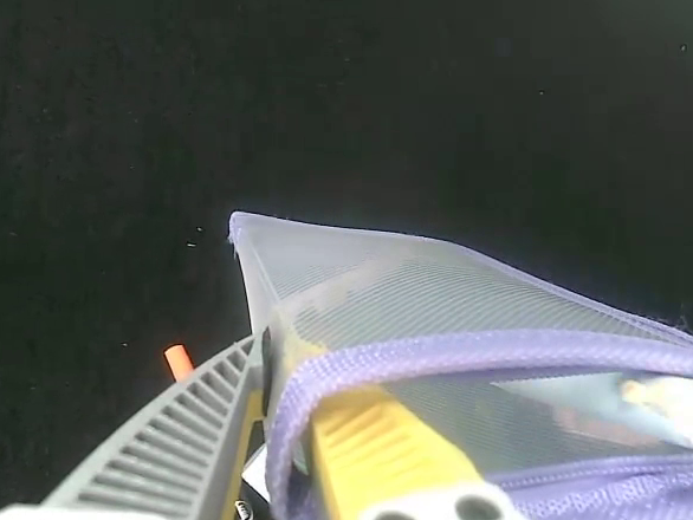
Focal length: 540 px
Input: If I'm looking through this camera, how far away is the spot at pixel column 39, row 233?
[A] 10 in
[B] 15 in
Output: [A]
Input: Give me the range from the camera to the spot at pixel column 111, row 60.
[A] 11 in
[B] 6 in
[C] 4 in
Output: [A]
Input: I need to know: is the spot at pixel column 28, row 221 over 13 in from the camera?
[A] Yes
[B] No
Output: [B]
Input: distance from camera to the spot at pixel column 173, row 469?
[A] 2 in
[B] 3 in
[C] 1 in
Output: [B]
Input: From where this photo was taken, how far away is the spot at pixel column 326, row 180?
[A] 38 in
[B] 21 in
[C] 11 in
Output: [C]
Input: More than 1.8 in between the camera and the spot at pixel column 344, row 403?
[A] No
[B] Yes
Output: [B]
Input: Does the spot at pixel column 494, row 162 lie beyond 30 in of the camera?
[A] Yes
[B] No
Output: [B]
